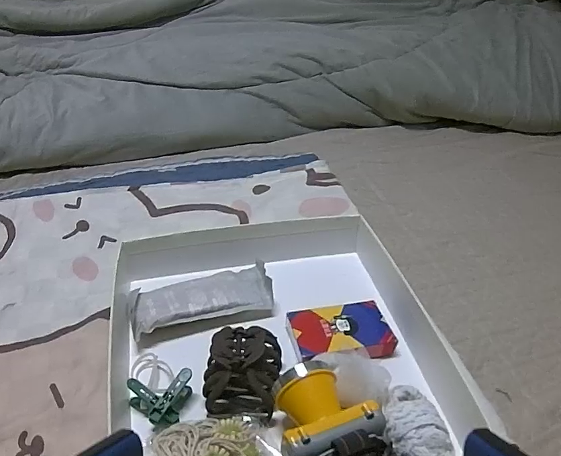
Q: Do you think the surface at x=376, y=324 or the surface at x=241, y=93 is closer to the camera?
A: The surface at x=376, y=324
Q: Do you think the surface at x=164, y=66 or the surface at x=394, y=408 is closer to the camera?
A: The surface at x=394, y=408
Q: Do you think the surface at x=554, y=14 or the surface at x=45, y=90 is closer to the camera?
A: The surface at x=45, y=90
